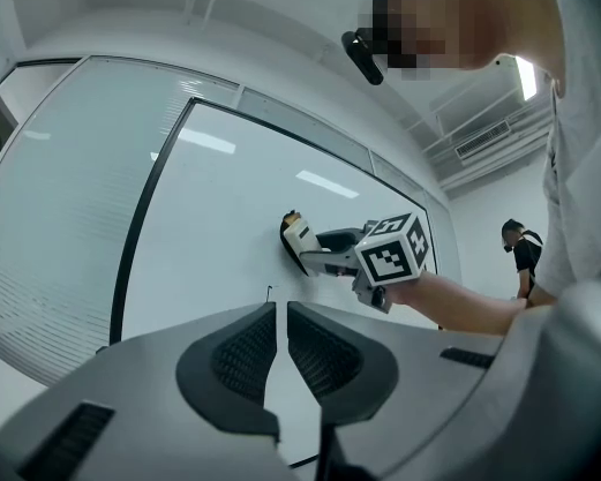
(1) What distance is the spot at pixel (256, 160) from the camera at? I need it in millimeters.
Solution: 374 mm
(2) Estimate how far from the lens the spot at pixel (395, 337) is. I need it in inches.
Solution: 2.7 in
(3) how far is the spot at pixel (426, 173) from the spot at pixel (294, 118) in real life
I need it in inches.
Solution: 87.8 in
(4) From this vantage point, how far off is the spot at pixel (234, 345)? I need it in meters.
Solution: 0.071 m
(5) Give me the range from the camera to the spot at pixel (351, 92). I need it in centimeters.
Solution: 149.9 cm
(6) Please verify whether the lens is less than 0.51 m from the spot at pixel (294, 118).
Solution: no
